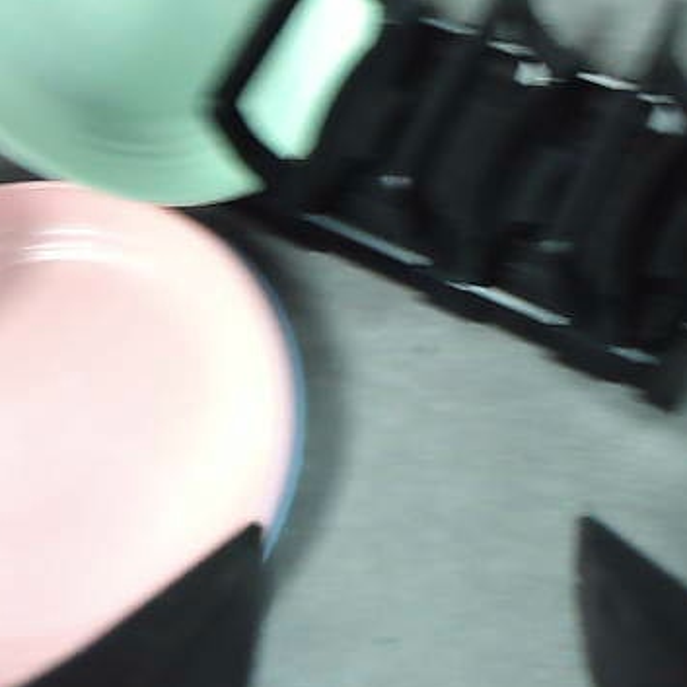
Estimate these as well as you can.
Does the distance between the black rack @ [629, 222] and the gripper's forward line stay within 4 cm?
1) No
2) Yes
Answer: 1
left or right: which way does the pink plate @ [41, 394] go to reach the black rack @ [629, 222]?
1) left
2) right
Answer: 2
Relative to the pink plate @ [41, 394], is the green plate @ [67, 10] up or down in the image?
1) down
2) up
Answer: 2
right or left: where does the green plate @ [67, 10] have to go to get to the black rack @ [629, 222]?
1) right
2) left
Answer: 1
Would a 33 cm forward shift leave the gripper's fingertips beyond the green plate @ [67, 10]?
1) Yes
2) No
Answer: 1
